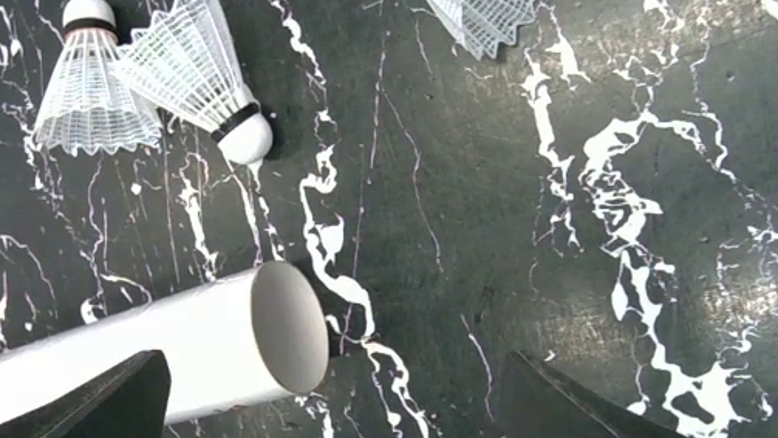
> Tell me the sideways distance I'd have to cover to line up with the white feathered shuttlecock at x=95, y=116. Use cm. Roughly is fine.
12 centimeters left
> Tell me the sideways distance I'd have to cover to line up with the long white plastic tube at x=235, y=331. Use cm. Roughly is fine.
4 centimeters left
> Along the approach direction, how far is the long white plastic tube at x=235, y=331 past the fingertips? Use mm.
about 92 millimeters
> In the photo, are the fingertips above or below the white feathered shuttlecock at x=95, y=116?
below
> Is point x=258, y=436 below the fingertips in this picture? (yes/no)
yes
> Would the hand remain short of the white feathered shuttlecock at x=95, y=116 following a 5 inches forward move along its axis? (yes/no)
yes
